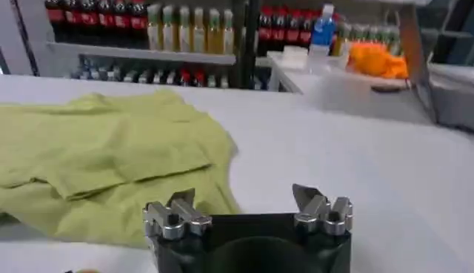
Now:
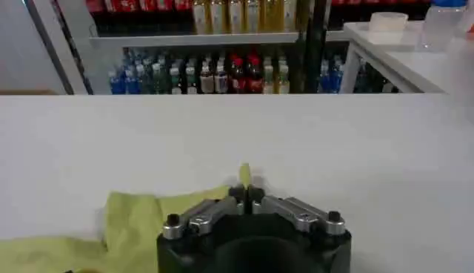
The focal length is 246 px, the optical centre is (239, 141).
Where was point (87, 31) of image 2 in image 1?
[44, 36]
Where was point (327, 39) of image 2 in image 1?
[257, 64]
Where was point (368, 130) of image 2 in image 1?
[244, 107]
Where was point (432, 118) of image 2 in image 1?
[286, 105]
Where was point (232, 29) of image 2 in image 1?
[182, 48]
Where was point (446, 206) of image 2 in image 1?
[264, 136]
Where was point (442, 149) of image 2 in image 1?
[280, 117]
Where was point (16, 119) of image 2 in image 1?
out of view
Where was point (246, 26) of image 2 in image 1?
[193, 47]
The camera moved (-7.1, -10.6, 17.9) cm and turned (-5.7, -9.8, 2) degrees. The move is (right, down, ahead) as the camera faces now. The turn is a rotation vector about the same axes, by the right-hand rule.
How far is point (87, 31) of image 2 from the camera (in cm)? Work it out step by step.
Same point in image 1: (44, 36)
Lens distortion: small
Corrected for the turn = (44, 36) rotated by (5.7, 9.8, -2) degrees = (95, 25)
Disparity in x = 95 - 87 = 8 px, too small to triangulate
Depth by eye ≈ 103.4 cm
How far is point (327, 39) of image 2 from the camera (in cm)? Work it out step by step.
Same point in image 1: (257, 64)
Lens distortion: small
Corrected for the turn = (257, 64) rotated by (5.7, 9.8, -2) degrees = (298, 32)
Disparity in x = 298 - 327 = -29 px
Pixels from centre = 298 - 239 = 59 px
Depth = (focal length · move right - pixels from centre · move ahead) / disparity = (246 · (-7.1) - 59 · 17.9) / (-29) = (-1746.6 - 1056.1) / (-29) = -2802.7 / (-29) = 96.6 cm
